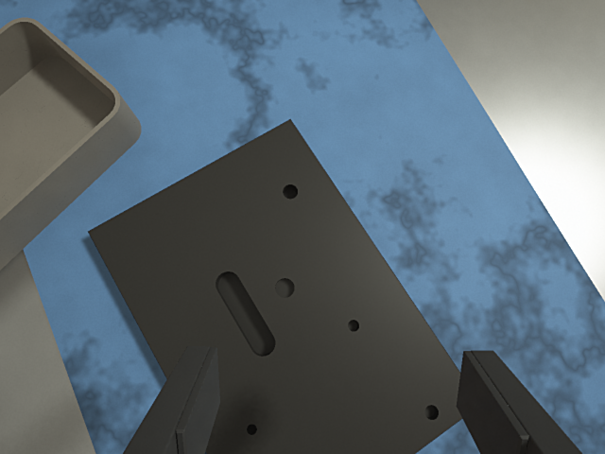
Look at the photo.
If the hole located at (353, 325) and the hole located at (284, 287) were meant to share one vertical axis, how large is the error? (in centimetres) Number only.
4.4
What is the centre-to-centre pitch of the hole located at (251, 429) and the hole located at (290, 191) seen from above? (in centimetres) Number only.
13.2
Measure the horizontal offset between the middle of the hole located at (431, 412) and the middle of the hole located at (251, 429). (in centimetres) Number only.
9.7
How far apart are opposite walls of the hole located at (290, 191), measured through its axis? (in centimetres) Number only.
0.9
